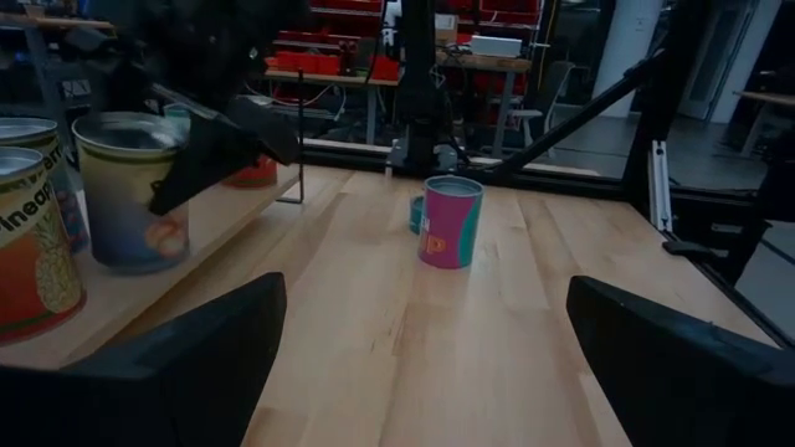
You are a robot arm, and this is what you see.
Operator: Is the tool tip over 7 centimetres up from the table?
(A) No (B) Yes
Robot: (B) Yes
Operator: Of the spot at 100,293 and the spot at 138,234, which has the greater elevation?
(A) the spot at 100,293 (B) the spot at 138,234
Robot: (B) the spot at 138,234
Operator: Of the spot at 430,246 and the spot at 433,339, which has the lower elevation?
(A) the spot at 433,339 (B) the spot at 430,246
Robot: (A) the spot at 433,339
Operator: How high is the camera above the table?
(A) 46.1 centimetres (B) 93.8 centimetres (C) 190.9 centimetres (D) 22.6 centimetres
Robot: (D) 22.6 centimetres
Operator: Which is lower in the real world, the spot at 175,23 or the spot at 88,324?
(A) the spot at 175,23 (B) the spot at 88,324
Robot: (B) the spot at 88,324
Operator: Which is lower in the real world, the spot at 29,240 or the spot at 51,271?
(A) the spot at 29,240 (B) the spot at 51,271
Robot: (B) the spot at 51,271
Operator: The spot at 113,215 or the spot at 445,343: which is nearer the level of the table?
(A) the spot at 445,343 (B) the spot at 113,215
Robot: (A) the spot at 445,343
